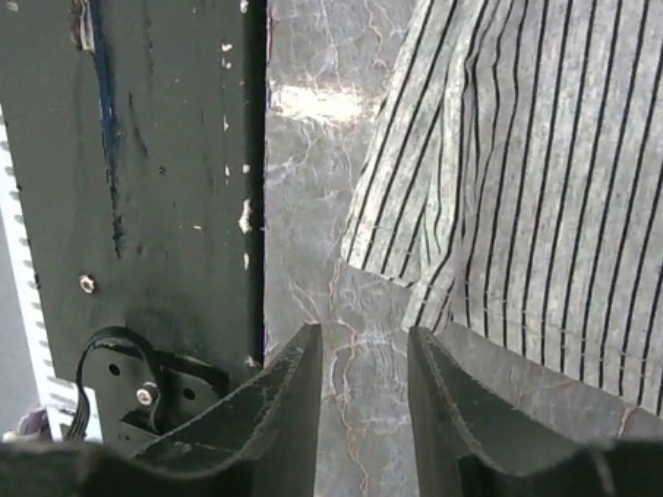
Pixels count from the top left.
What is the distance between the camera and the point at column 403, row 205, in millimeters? 187 millimeters
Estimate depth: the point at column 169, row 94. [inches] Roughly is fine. 8 inches
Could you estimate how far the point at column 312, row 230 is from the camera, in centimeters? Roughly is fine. 21 centimeters
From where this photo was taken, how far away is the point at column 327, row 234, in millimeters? 205 millimeters
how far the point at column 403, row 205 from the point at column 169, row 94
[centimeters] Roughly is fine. 9 centimeters
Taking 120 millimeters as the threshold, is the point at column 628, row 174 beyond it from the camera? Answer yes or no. yes
